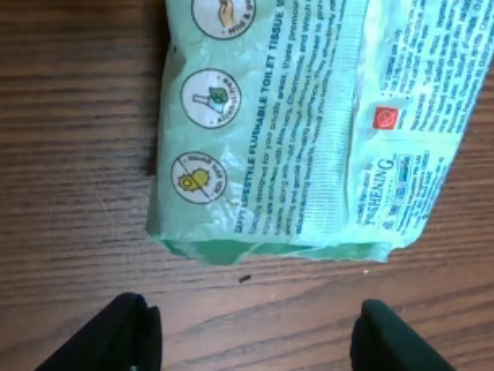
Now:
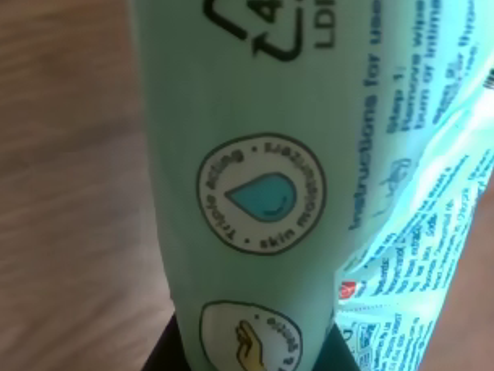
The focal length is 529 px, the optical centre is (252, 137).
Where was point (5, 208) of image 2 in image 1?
out of view
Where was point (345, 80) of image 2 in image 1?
moved
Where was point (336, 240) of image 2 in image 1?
moved
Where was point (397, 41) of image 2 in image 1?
moved
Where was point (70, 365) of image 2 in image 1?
out of view
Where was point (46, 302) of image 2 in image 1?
out of view
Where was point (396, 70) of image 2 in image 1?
moved
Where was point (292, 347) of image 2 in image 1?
moved
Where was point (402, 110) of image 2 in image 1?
moved
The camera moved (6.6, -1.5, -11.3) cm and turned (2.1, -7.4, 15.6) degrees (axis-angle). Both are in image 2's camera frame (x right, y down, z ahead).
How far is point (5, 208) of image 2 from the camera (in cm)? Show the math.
Same point in image 1: out of view, so can't triangulate
Estimated depth: about 25.2 cm
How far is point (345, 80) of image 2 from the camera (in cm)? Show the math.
Same point in image 1: it moved, so can't triangulate
Estimated depth: about 5.3 cm
